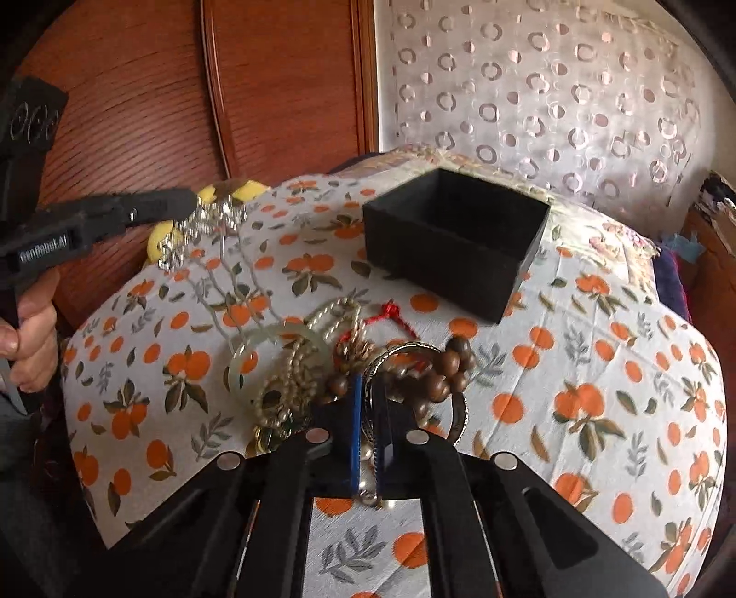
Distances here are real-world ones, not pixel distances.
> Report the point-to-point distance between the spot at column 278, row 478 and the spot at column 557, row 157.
approximately 2.122 m
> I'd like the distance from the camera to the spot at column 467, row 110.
approximately 1.537 m
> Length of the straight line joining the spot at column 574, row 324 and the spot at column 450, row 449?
approximately 0.188 m
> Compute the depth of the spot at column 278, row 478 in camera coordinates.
approximately 0.058 m
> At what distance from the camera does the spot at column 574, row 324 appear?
approximately 0.185 m
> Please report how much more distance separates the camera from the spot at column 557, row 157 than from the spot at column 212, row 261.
approximately 1.090 m
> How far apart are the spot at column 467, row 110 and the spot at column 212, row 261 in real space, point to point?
approximately 2.047 m
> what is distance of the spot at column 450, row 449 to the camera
approximately 0.069 m
